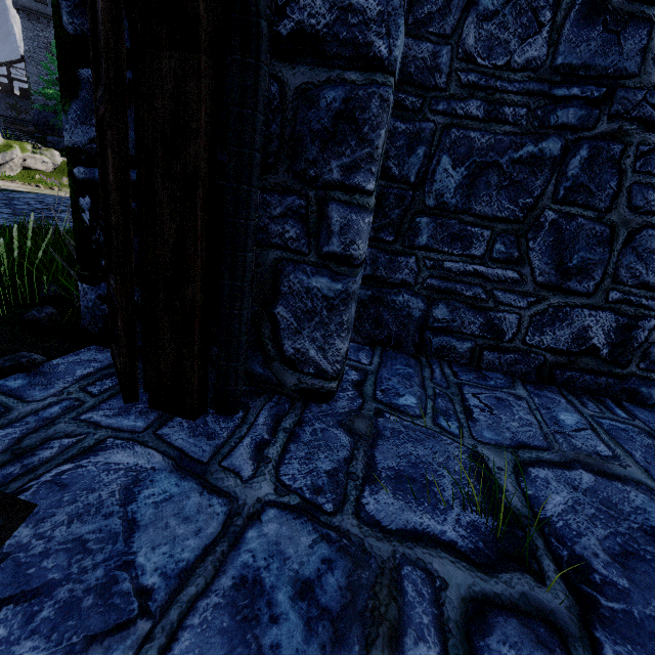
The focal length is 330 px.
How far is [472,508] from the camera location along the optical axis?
186cm

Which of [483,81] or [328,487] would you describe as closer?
[328,487]

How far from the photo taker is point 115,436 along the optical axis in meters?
1.96

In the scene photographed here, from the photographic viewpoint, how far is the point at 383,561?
1.49 meters

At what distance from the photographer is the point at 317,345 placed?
2.46 metres

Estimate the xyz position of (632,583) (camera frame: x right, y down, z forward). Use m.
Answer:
(1.47, 1.23, 1.57)

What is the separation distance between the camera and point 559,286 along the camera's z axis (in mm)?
3410

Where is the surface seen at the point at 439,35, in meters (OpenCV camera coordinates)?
(1.04, -2.72, 3.05)

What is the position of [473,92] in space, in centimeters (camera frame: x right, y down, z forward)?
(139, -223, 311)

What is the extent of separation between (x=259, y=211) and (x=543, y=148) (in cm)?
281

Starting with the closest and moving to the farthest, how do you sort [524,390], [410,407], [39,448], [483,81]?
1. [39,448]
2. [410,407]
3. [483,81]
4. [524,390]

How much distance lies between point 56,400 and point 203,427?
100cm

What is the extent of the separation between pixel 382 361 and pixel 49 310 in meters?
3.42

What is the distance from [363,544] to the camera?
1548 mm

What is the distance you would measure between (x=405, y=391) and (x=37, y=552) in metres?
2.59

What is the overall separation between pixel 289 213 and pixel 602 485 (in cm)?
281

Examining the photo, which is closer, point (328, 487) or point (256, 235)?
point (328, 487)

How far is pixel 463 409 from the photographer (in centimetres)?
289

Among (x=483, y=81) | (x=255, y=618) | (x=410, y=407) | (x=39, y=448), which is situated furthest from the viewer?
(x=483, y=81)

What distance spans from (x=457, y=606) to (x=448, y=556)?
217 millimetres

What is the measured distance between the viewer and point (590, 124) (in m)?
2.98

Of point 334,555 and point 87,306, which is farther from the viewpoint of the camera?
point 87,306

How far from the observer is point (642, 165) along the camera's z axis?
2979mm
